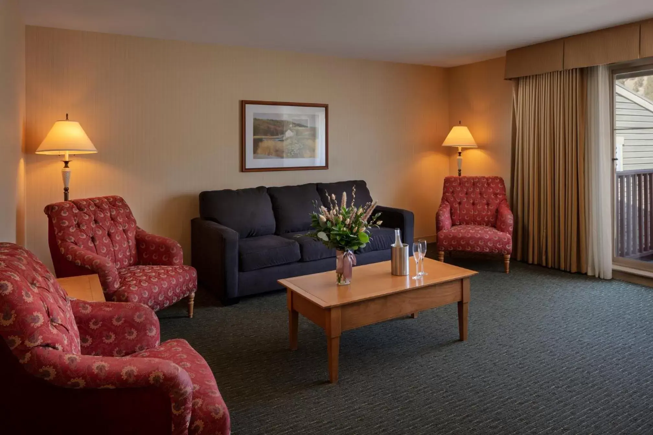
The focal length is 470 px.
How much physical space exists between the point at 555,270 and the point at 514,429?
128 inches

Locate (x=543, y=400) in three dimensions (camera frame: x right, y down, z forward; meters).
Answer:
(1.12, 0.95, 2.45)

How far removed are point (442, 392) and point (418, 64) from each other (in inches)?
183

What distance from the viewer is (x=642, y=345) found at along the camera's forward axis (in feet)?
10.2

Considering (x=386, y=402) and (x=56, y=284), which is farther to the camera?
(x=386, y=402)

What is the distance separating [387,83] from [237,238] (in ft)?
10.1

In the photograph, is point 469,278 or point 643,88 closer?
point 469,278

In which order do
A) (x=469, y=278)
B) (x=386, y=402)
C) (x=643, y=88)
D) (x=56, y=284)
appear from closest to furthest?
(x=56, y=284)
(x=386, y=402)
(x=469, y=278)
(x=643, y=88)

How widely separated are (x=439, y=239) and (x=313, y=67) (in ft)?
7.90

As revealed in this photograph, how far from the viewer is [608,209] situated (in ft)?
15.2

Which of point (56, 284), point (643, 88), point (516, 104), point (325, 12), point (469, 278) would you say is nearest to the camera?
point (56, 284)

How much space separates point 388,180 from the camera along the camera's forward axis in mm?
6070

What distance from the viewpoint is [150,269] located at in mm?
3525

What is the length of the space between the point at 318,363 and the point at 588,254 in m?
3.31

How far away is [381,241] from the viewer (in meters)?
4.85

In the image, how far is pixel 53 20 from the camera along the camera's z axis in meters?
3.85

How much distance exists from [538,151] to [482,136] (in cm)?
92

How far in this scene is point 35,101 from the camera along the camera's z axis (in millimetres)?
4023

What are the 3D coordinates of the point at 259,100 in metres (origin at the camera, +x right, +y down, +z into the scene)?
(-0.72, -1.25, 5.05)

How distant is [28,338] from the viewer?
1.36m

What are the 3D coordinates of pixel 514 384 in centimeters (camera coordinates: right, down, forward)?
(104, 93, 261)

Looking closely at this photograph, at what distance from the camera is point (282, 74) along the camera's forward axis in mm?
5176

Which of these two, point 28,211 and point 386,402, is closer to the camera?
point 386,402
